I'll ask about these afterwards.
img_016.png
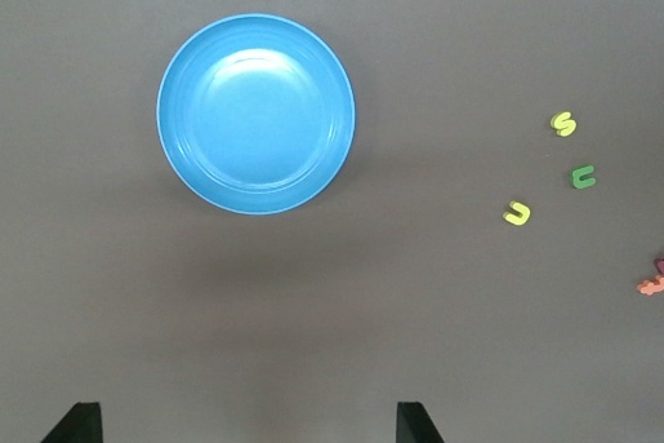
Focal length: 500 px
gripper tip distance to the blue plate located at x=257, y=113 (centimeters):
39.3
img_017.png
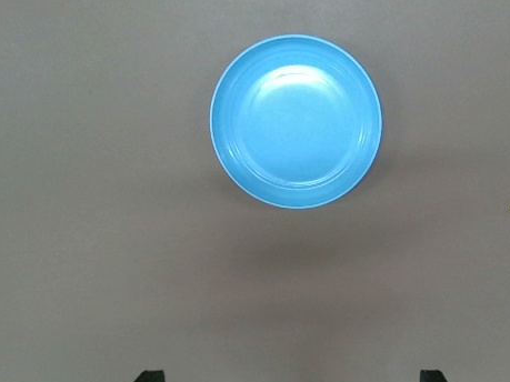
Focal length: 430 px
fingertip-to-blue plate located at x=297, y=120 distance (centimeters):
39.0
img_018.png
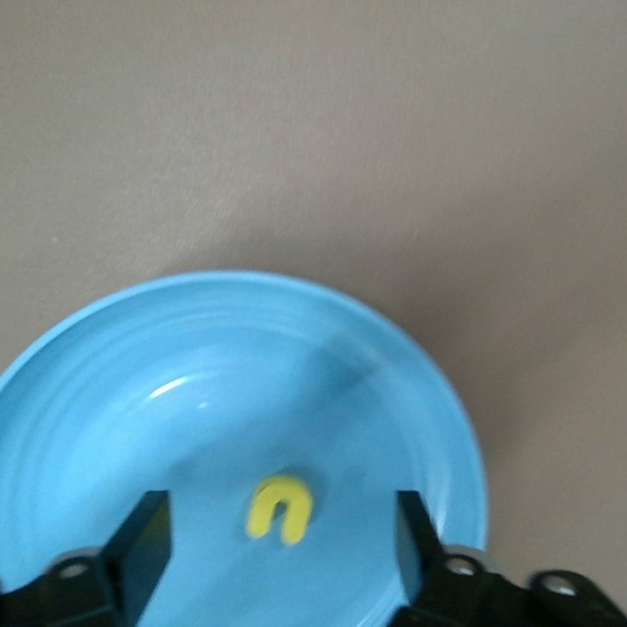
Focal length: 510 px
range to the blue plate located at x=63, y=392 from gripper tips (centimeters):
9.3
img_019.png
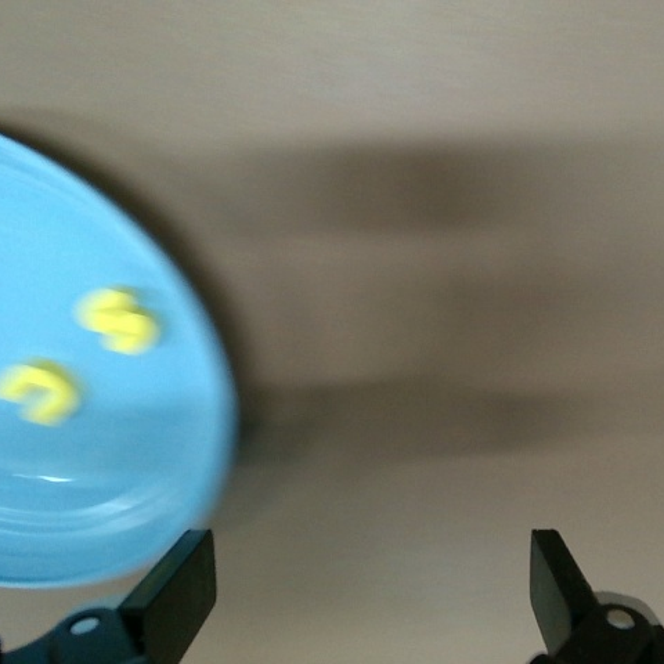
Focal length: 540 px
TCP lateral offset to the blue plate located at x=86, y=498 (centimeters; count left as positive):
+13.2
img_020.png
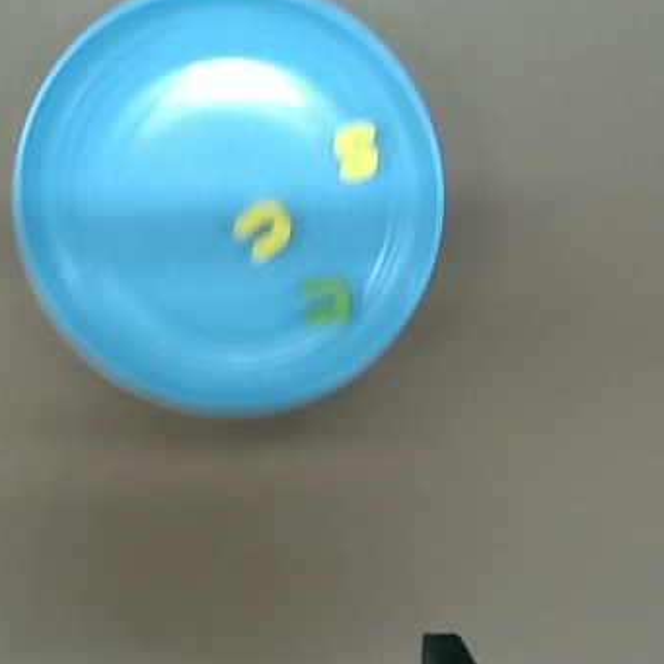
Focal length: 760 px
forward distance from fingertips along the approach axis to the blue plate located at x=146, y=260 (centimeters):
21.7
